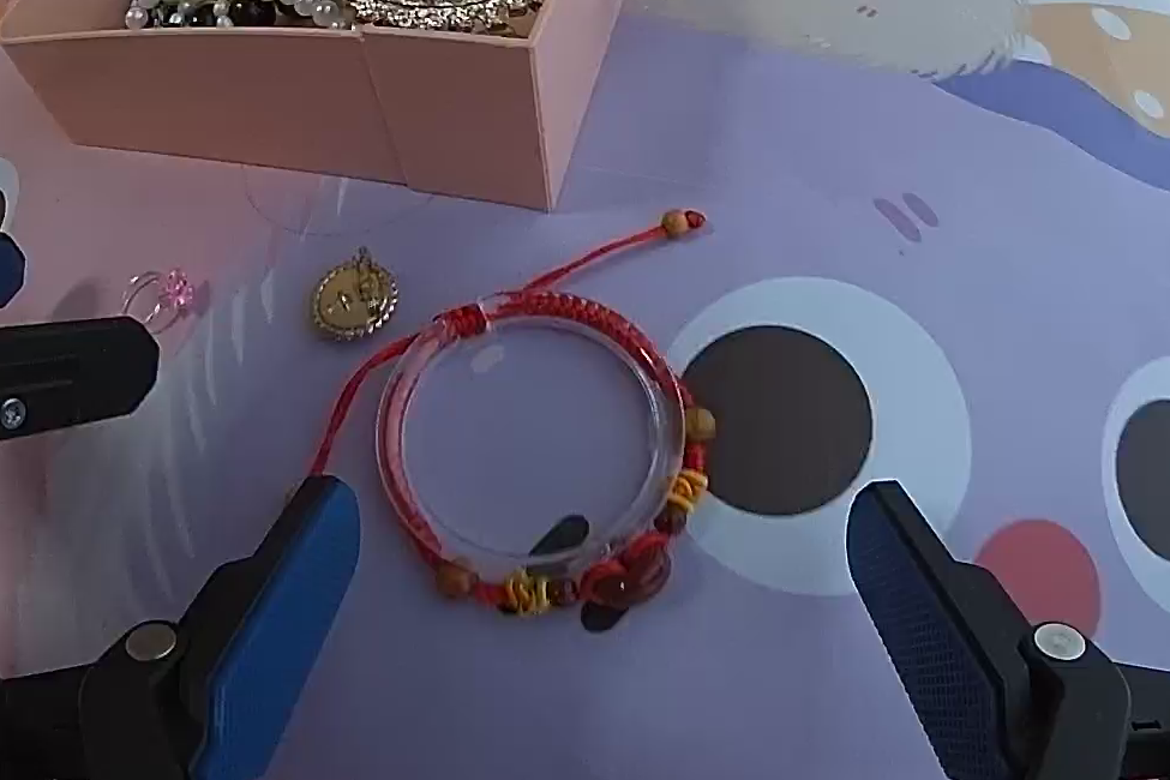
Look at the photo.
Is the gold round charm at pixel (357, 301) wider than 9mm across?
Yes
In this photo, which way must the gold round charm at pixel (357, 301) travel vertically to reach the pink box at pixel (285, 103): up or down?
up
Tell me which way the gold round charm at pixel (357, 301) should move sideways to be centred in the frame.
right
